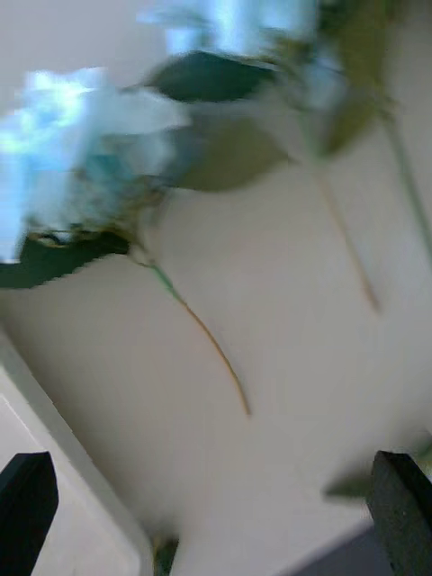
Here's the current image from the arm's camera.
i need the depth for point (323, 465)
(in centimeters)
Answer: 34.8
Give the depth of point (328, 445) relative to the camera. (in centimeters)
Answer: 34.5
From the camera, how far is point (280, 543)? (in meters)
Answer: 0.353
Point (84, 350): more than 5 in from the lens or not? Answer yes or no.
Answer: yes
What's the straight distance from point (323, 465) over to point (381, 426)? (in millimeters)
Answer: 71
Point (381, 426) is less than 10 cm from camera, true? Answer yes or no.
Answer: no
